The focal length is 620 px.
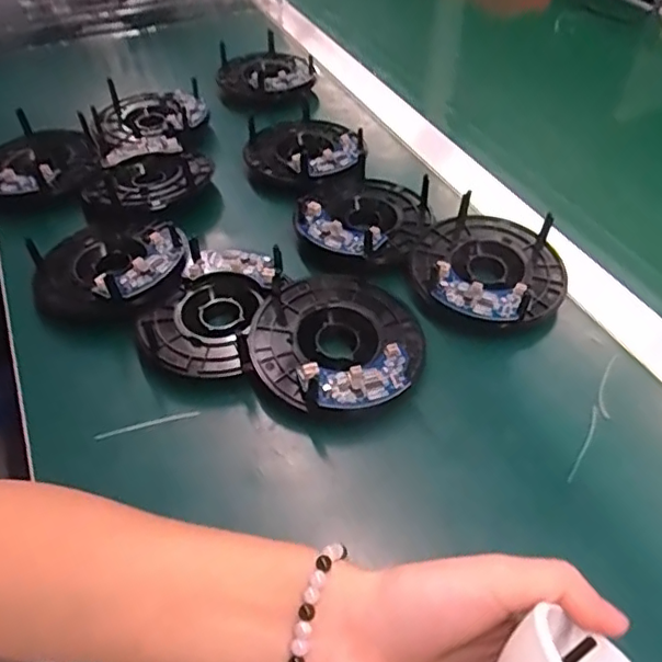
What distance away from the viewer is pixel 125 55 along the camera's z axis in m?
0.80

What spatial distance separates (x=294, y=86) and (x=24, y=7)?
33.4 cm

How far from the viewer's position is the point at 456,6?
50.68 inches

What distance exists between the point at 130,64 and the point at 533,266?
0.62 meters

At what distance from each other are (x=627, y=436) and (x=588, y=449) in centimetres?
2.6

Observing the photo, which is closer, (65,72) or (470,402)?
(470,402)

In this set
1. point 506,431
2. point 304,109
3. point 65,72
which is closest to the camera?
point 506,431

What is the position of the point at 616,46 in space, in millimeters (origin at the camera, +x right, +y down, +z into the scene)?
(402, -400, 869)

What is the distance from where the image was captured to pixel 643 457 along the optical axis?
1.093 feet

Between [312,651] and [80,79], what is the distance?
81.1 cm

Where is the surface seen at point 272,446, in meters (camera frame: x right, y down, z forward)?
(-0.032, 0.063, 0.336)

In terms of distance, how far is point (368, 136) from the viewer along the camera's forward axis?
0.56 metres

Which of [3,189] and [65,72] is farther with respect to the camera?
[65,72]

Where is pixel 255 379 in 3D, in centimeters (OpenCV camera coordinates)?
(-4.3, 2.8, 35.4)

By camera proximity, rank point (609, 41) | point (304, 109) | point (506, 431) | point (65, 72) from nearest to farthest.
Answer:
1. point (506, 431)
2. point (304, 109)
3. point (65, 72)
4. point (609, 41)

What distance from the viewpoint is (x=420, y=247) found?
423 mm

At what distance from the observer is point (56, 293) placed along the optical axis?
0.41 metres

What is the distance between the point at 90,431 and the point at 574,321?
307 mm

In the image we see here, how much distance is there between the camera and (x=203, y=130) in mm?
561

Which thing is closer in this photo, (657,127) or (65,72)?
(65,72)

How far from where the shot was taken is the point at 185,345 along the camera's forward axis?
1.205 ft

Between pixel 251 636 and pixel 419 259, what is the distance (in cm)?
27.1

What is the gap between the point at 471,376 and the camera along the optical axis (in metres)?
0.37
